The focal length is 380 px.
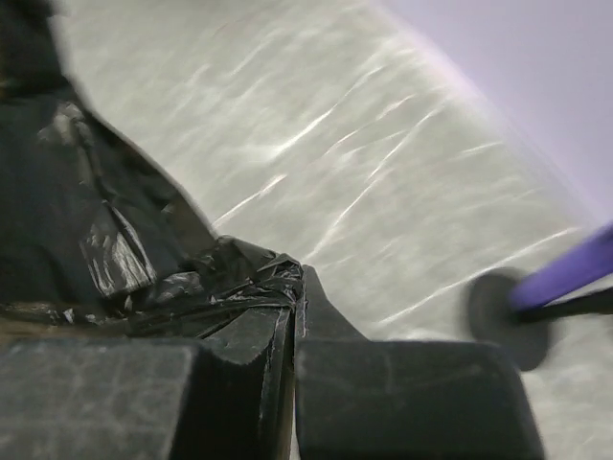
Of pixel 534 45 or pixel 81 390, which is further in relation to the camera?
pixel 534 45

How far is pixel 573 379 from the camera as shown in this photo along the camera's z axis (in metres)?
0.418

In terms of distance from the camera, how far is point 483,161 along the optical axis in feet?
1.625

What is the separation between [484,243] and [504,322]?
0.096 m

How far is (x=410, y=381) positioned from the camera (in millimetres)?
31

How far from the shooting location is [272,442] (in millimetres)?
72

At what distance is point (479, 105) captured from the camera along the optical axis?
526 millimetres

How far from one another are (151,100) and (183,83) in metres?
0.044

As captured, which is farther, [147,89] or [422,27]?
[422,27]

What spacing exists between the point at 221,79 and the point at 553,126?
438 millimetres

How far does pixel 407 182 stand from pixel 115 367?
46.0 centimetres

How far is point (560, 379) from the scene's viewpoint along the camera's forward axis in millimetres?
416

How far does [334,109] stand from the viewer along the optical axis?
0.485 metres

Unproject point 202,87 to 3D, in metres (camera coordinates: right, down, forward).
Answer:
(-0.138, -0.174, 0.465)

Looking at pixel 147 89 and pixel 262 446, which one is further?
pixel 147 89

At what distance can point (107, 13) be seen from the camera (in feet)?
1.571

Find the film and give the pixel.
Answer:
(124, 249)

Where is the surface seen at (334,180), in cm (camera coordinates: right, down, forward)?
(2.5, -5.7, 45.2)
